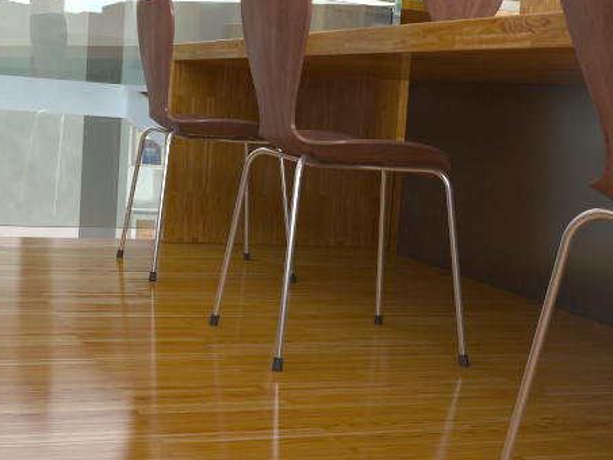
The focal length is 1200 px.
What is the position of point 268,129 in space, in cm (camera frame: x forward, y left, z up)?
(226, 7, 19)

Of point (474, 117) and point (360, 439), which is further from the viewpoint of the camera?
point (474, 117)

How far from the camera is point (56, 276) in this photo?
294 cm

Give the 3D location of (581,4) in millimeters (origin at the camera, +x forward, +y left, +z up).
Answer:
(1280, -296, 244)

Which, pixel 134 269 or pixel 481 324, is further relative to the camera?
pixel 134 269

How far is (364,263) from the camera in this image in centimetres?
358

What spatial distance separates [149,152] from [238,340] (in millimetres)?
1571

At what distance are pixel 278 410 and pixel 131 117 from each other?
209cm

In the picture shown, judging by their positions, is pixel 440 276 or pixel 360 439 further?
pixel 440 276

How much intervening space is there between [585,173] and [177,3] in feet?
4.93

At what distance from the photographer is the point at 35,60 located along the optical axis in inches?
141

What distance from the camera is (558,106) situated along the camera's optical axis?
9.72ft

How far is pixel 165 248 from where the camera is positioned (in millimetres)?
3619

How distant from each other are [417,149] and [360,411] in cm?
54

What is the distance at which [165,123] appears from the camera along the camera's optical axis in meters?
3.10

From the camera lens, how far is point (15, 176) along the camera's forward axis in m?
3.61

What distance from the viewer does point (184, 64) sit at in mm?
3714

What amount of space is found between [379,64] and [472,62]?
1.53 feet

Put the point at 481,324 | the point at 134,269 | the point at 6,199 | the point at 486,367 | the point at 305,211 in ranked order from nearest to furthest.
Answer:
the point at 486,367
the point at 481,324
the point at 134,269
the point at 6,199
the point at 305,211

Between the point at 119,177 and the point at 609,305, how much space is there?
1655 mm

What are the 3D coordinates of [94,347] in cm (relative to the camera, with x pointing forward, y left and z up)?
(217, 37, -21)

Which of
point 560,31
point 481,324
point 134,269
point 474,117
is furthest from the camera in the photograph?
point 474,117

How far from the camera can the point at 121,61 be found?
370 cm
